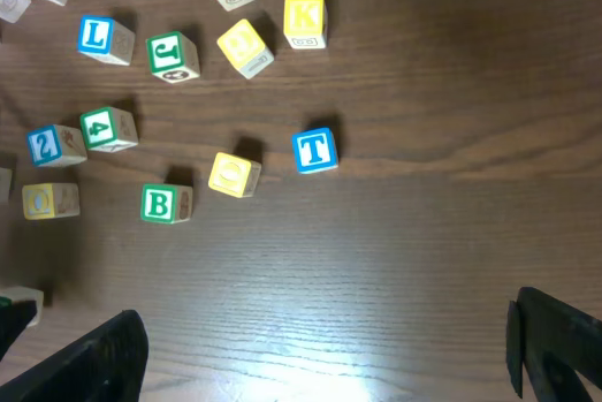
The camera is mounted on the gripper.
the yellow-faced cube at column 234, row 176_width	3.8 cm
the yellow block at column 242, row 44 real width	3.1 cm
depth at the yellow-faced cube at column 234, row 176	29.7 cm
